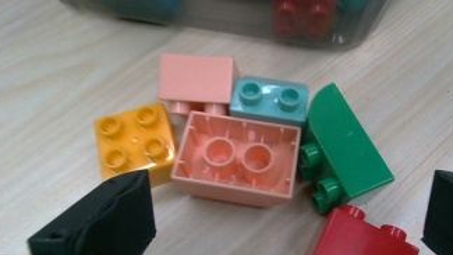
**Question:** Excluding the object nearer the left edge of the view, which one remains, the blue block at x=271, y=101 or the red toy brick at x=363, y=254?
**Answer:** the red toy brick

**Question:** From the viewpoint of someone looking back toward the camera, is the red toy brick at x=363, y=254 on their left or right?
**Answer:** left

